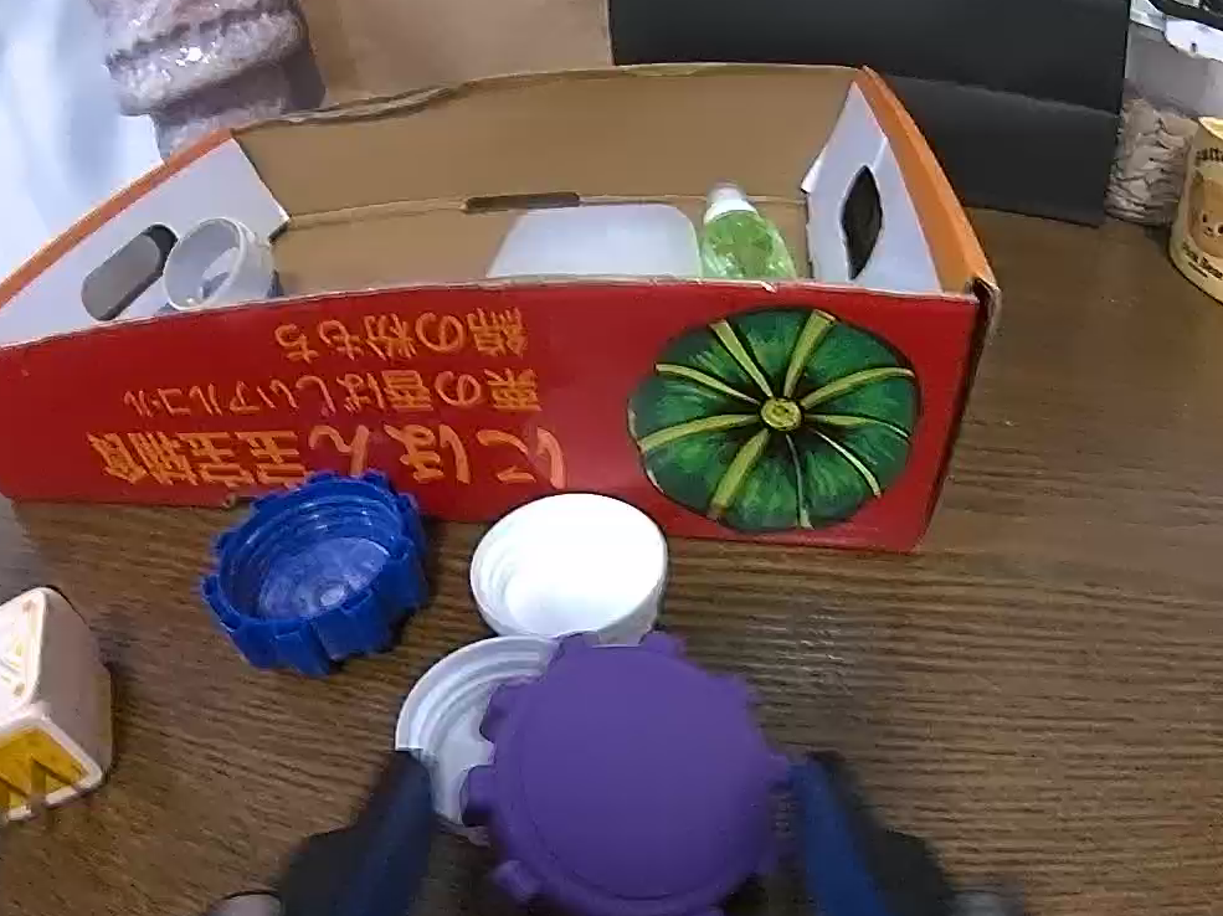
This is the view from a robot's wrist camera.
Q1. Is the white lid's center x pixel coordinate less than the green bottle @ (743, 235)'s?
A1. Yes.

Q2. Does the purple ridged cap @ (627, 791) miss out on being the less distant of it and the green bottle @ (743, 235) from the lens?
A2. No.

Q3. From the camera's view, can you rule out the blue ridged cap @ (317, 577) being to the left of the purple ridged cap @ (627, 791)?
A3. No.

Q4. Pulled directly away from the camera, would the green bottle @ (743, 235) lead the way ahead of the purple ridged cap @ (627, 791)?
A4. Yes.

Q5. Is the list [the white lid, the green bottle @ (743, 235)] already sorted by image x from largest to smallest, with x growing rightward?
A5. No.

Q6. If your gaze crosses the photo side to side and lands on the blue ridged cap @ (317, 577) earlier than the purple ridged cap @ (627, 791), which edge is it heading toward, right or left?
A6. Right.

